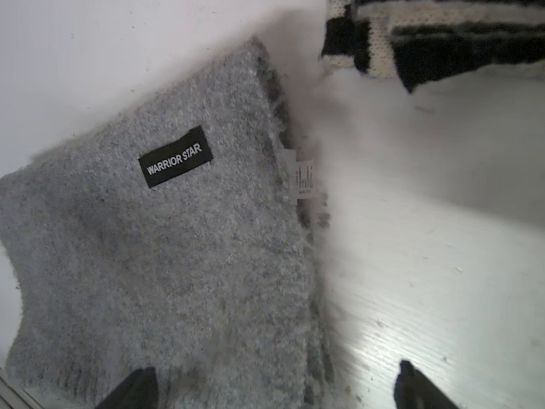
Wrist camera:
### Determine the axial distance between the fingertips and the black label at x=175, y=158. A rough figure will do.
Something like 10 centimeters.

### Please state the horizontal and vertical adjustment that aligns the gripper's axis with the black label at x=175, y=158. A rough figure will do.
You'd move 5 centimeters to the left and 4 centimeters up.

